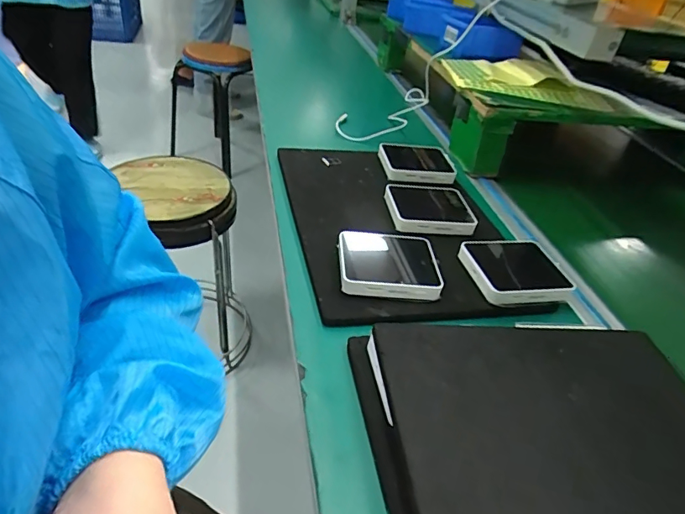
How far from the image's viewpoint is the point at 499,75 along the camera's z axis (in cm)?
75.8

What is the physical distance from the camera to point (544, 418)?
0.332 metres

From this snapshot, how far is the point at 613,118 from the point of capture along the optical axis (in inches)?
27.57

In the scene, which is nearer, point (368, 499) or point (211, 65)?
point (368, 499)

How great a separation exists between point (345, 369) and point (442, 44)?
0.746 meters

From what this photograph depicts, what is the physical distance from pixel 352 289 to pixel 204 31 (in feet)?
7.540

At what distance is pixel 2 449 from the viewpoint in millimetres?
205

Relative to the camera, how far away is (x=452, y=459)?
30.3 cm

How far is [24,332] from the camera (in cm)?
20.6

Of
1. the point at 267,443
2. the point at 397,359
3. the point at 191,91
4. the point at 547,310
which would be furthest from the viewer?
the point at 191,91

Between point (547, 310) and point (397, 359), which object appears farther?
point (547, 310)

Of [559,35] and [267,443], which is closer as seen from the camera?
[559,35]

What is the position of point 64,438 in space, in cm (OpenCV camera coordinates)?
(-13.8, 9.0, 23.7)

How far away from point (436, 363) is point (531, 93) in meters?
0.546

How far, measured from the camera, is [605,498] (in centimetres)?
30.0

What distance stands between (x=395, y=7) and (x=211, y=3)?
1562 mm

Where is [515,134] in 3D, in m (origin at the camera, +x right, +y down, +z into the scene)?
(0.245, -0.173, 0.677)

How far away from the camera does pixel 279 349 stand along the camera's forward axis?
147.0cm

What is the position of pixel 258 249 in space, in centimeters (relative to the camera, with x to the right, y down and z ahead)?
(-36.3, -3.4, 205.9)

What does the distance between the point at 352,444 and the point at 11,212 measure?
257mm

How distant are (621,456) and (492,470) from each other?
95 millimetres

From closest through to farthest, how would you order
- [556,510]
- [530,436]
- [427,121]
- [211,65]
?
1. [556,510]
2. [530,436]
3. [427,121]
4. [211,65]

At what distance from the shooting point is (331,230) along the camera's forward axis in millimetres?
536
